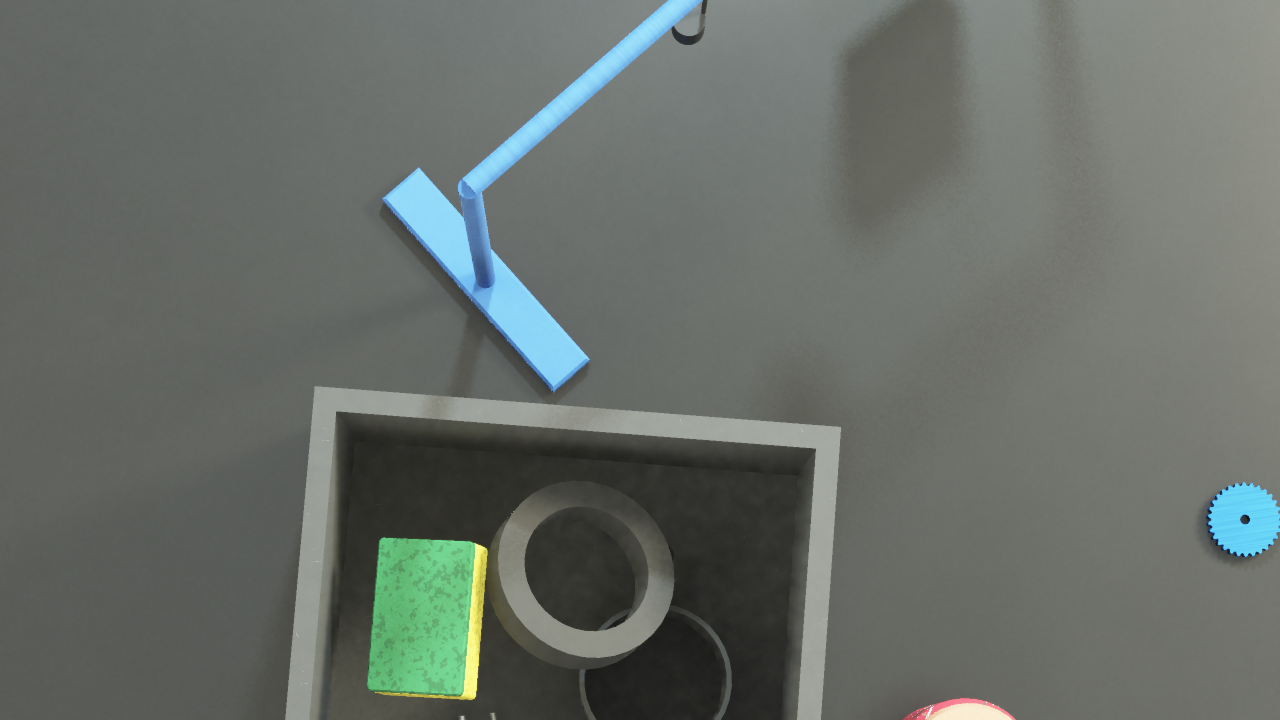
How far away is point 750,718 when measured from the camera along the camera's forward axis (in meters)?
2.120

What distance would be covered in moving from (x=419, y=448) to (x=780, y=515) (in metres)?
0.226

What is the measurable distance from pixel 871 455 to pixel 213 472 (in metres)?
0.405

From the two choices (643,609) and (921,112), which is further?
(921,112)

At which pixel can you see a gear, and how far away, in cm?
[1231, 523], 213.5 cm

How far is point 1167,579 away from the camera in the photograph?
7.014ft

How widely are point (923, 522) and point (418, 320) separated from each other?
33.6 centimetres

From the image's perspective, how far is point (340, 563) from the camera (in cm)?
209.5

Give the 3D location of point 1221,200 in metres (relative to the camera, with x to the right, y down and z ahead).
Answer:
(0.363, -0.100, 2.168)

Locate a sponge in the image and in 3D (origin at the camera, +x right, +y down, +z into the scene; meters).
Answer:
[427, 618], at (-0.122, 0.149, 1.997)

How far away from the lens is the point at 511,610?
1.993 meters

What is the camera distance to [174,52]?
216.8 centimetres

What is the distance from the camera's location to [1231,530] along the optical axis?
7.002 feet

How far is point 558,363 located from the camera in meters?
2.136

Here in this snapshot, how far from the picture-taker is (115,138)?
216.1cm

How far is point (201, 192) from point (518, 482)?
268 mm

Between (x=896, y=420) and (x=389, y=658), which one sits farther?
(x=896, y=420)

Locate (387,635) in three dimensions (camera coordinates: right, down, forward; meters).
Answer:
(-0.145, 0.159, 2.001)

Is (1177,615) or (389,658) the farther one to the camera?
(1177,615)
